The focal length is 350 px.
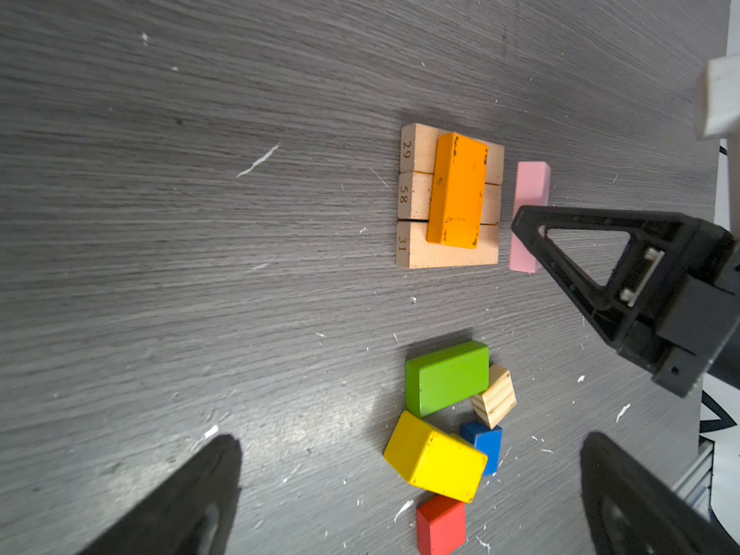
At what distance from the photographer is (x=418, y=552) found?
244 mm

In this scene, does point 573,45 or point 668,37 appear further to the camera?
point 668,37

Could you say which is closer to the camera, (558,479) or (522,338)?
(522,338)

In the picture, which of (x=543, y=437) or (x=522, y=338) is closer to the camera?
(x=522, y=338)

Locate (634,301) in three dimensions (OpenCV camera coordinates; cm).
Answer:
(11.9, 1.0, 14.8)

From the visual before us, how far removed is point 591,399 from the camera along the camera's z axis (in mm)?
342

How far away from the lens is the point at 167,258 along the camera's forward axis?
154 mm

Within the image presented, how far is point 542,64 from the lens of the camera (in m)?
0.254

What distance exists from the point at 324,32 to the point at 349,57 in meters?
0.016

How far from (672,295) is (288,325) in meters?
0.173

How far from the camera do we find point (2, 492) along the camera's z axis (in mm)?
140

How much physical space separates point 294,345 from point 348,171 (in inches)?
3.48

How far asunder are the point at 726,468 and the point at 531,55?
28.79 inches

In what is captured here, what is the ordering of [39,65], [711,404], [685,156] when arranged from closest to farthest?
[39,65]
[685,156]
[711,404]

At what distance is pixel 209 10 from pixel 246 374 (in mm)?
149

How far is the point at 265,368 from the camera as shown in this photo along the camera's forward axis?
0.585 ft

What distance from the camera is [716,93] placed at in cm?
13.4

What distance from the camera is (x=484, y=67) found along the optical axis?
22.5 centimetres

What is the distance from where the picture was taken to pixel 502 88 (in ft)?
0.774

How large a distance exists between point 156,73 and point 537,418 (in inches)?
13.15

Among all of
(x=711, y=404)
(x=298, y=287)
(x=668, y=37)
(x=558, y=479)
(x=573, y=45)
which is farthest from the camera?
(x=711, y=404)

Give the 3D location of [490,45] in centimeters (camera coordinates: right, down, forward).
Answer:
(8.3, -14.9, 22.6)

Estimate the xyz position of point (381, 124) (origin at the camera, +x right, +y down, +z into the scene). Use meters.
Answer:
(0.008, -0.081, 0.193)
